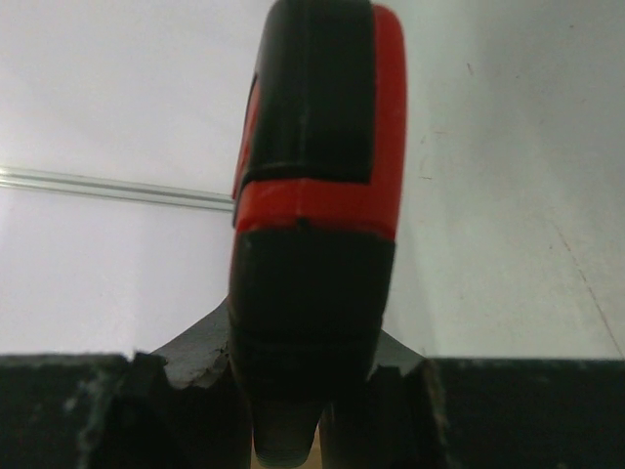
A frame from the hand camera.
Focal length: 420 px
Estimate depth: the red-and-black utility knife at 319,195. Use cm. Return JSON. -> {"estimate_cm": 5.0}
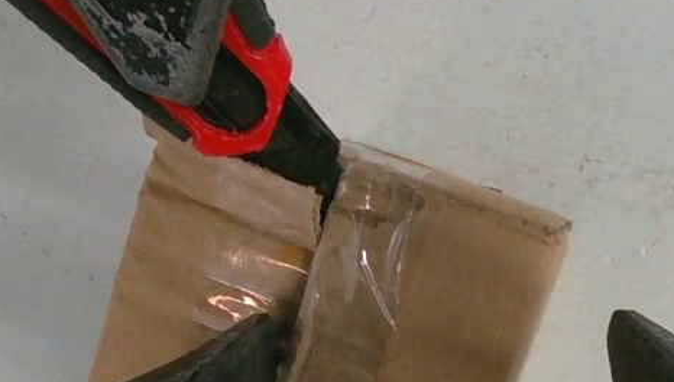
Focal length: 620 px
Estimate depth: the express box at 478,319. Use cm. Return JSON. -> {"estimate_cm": 13.5}
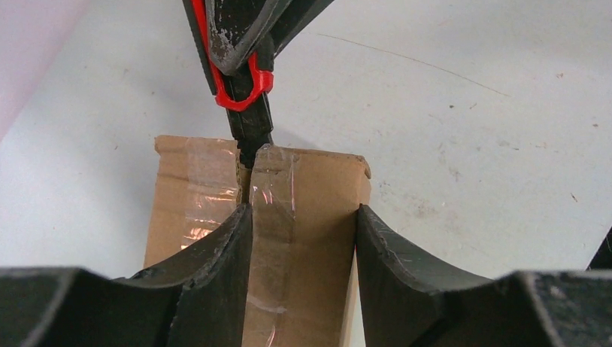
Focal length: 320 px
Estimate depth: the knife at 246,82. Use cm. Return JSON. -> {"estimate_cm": 14.3}
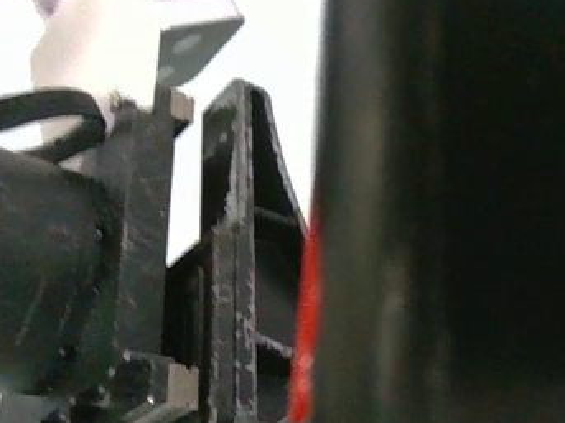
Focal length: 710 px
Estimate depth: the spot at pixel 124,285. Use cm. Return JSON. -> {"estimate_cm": 16.4}
